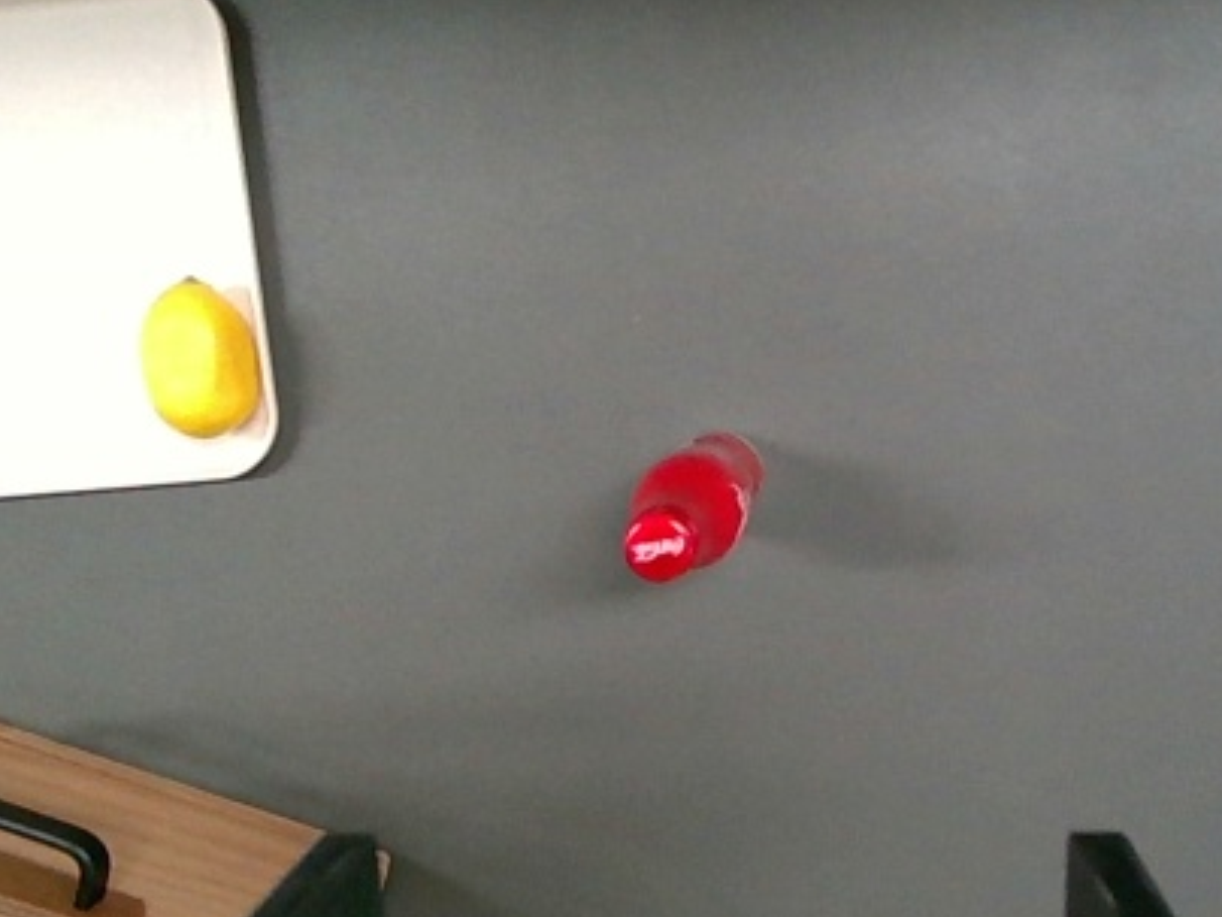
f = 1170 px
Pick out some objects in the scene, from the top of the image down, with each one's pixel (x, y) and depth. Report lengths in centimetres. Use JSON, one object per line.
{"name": "yellow lemon", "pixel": [198, 352], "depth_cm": 59.4}
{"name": "red bottle", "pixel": [691, 509], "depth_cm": 47.2}

